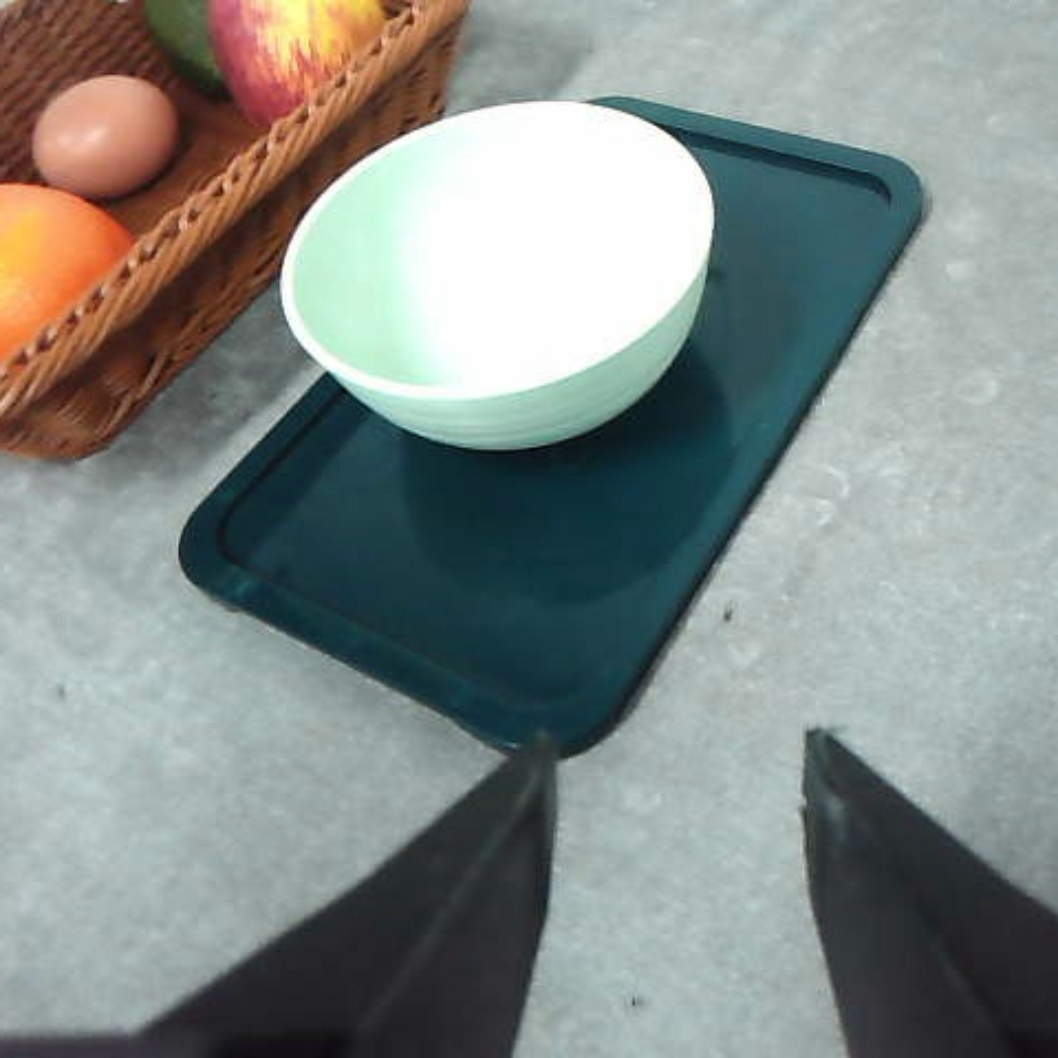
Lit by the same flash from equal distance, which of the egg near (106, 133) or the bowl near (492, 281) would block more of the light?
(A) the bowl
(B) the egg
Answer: (A)
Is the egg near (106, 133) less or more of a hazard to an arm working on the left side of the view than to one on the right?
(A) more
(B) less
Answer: (A)
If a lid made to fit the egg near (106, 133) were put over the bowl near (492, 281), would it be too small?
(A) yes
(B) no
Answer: (A)
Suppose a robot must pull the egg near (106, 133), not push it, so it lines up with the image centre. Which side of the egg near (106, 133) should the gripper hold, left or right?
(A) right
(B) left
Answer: (A)
